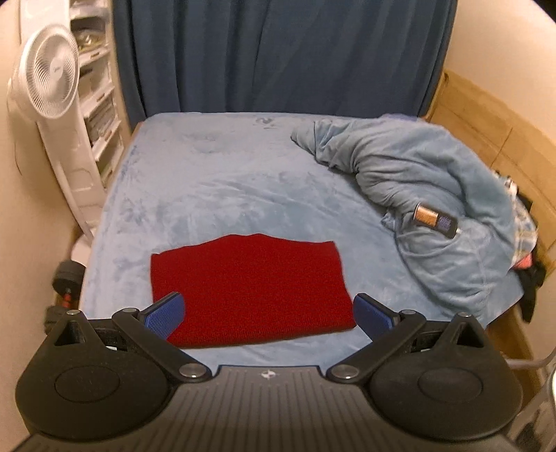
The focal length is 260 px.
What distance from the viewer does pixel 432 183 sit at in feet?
2.586

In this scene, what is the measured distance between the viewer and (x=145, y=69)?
109.7 centimetres

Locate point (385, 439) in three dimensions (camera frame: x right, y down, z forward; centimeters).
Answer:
(2.3, 4.1, 3.6)

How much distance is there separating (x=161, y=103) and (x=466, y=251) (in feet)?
5.422

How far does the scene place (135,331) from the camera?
0.077m

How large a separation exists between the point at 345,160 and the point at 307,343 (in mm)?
767

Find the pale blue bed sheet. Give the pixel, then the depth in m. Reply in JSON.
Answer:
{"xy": [226, 195], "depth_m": 0.928}

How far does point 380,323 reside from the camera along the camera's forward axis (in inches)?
4.11

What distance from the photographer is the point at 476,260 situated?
656 millimetres

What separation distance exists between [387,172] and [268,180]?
462mm

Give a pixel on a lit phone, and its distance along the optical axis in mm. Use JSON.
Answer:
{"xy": [436, 219], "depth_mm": 722}

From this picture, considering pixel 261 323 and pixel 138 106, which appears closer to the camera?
pixel 261 323

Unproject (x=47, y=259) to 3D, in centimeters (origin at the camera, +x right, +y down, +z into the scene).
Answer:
(-103.3, 11.4, 86.8)

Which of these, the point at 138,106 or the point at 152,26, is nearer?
the point at 152,26

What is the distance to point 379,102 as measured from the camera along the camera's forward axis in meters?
1.504

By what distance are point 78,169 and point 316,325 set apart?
1.228 meters

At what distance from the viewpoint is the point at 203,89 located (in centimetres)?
130.0

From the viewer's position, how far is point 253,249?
0.738 m

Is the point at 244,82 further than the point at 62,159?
Yes
